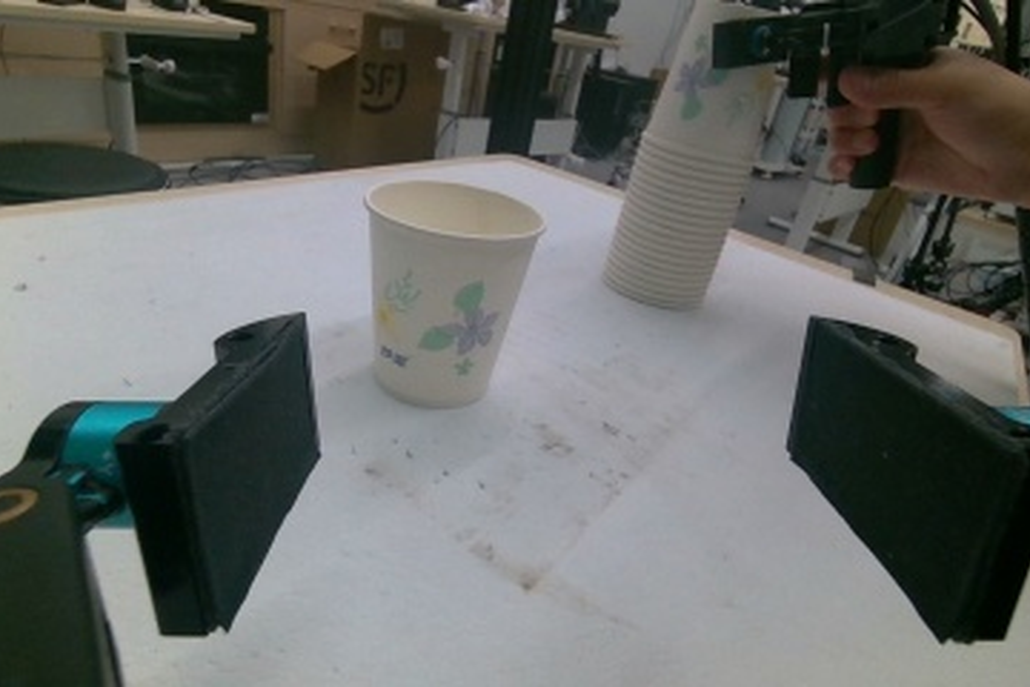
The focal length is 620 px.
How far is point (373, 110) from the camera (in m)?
2.487
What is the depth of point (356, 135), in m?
2.492
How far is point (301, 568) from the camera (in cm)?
18.4
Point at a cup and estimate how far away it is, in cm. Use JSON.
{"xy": [442, 342], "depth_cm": 24.7}
